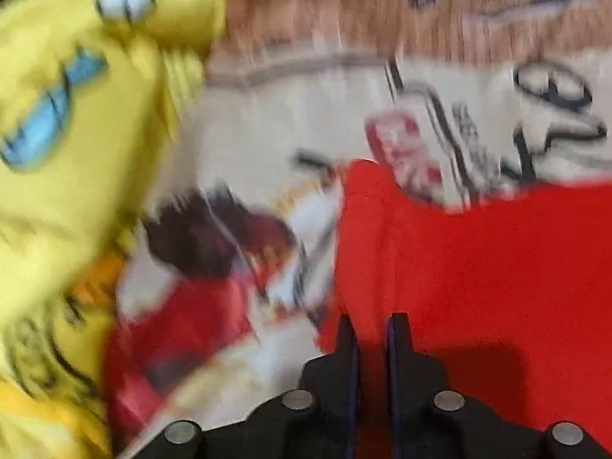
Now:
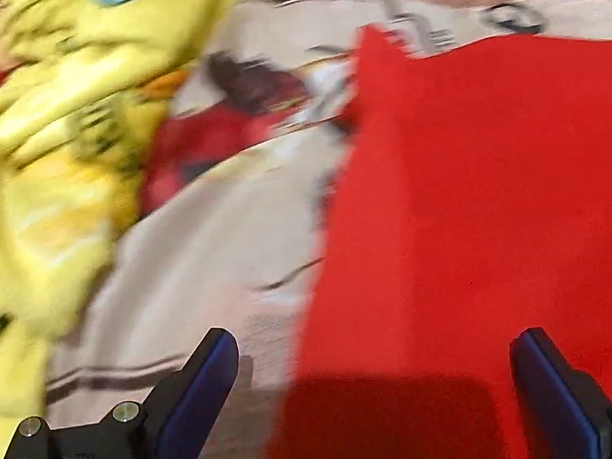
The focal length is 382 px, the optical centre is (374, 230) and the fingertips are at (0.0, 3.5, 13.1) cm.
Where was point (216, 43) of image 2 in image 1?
[165, 180]
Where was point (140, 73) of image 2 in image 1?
[62, 276]
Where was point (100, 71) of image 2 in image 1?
[21, 273]
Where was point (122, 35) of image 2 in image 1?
[35, 218]
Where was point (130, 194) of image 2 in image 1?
[98, 427]
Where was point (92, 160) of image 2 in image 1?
[44, 399]
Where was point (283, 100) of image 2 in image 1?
[260, 256]
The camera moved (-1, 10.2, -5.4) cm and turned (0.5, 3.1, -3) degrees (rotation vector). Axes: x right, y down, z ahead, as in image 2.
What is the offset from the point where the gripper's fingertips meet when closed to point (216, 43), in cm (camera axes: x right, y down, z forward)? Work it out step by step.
Same point in image 1: (165, 180)
Lens distortion: too large to triangulate
Estimated depth ≈ 23.0 cm
Right of the camera ≈ -11.1 cm
Down from the camera ≈ -13.2 cm
Offset = (right, down, depth) - fingertips = (-11.1, -13.2, 23.0) - (0.0, 3.5, 13.1) = (-11.1, -16.7, 9.9) cm
If I closed now, would that point be between the fingertips? no
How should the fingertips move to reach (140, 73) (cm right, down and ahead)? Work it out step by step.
Same point in image 1: (62, 276)
Lens distortion: too large to triangulate
Estimated depth ≈ 17.3 cm
Right of the camera ≈ -13.3 cm
Down from the camera ≈ -8.9 cm
Offset = (right, down, depth) - fingertips = (-13.3, -8.9, 17.3) - (0.0, 3.5, 13.1) = (-13.3, -12.4, 4.2) cm
If I closed now, would that point be between the fingertips? no
